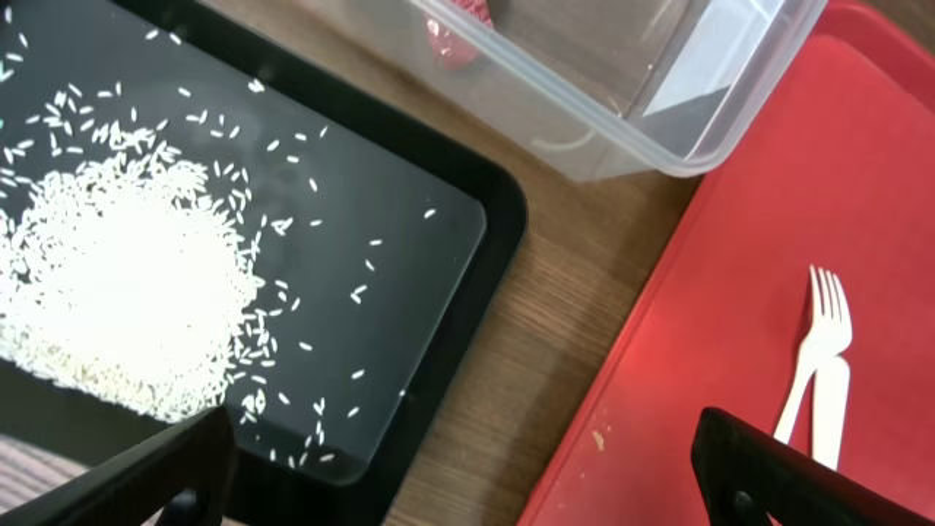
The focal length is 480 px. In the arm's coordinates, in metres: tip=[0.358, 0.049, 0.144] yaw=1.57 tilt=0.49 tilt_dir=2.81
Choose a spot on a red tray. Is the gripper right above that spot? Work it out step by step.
Red tray: pixel (815, 197)
Spot straight below the gripper: (414, 331)
Error right in the picture ≈ 0.245 m
Error up in the picture ≈ 0.078 m
Picture right, in the arm's axes = (cos(yaw), sin(yaw)) = (cos(1.57), sin(1.57)) = (0.001, 1.000)
Picture up, in the arm's axes = (-sin(yaw), cos(yaw)) = (-1.000, 0.001)
Move = error right × picture right + error up × picture up = 0.245 × (0.001, 1.000) + 0.078 × (-1.000, 0.001) = (-0.078, 0.245) m
Target = tip + move = (0.358, 0.049) + (-0.078, 0.245) = (0.280, 0.294) m
Length of the move = √((-0.078)² + 0.245²) = 0.257 m
Lined up (within 0.02 m)? 0.257 ≥ 0.02, so no
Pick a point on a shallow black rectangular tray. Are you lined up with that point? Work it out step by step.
Shallow black rectangular tray: pixel (60, 418)
Spot straight below the gripper: (414, 331)
Error right in the picture ≈ -0.153 m
Error up in the picture ≈ -0.033 m
Picture right, in the arm's axes = (cos(yaw), sin(yaw)) = (cos(1.57), sin(1.57)) = (0.001, 1.000)
Picture up, in the arm's axes = (-sin(yaw), cos(yaw)) = (-1.000, 0.001)
Move = error right × picture right + error up × picture up = -0.153 × (0.001, 1.000) + (-0.033) × (-1.000, 0.001) = (0.033, -0.153) m
Target = tip + move = (0.358, 0.049) + (0.033, -0.153) = (0.391, -0.104) m
Length of the move = √(0.033² + (-0.153)²) = 0.157 m
Lined up (within 0.02 m)? 0.157 ≥ 0.02, so no
